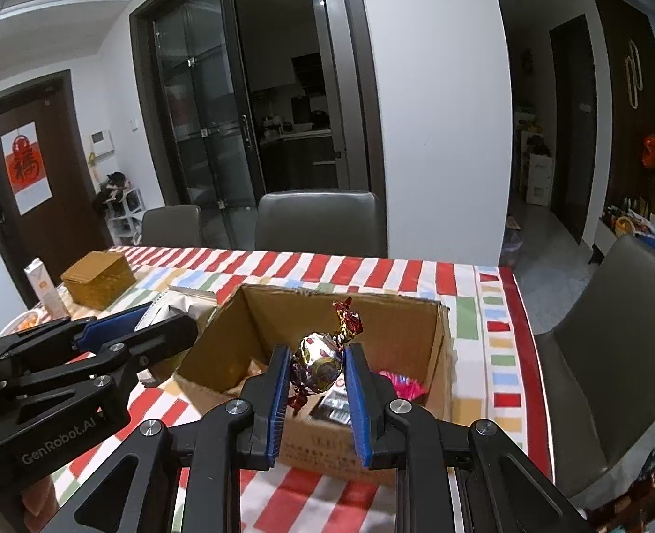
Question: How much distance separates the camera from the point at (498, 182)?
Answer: That's 109.0 cm.

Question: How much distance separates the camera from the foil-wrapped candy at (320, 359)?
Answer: That's 10.6 cm.

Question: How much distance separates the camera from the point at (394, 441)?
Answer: That's 6.6 cm.

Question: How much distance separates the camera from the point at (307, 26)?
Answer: That's 256.4 cm.

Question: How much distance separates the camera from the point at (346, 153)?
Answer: That's 152.1 cm.

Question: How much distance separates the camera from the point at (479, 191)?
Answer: That's 114.8 cm.

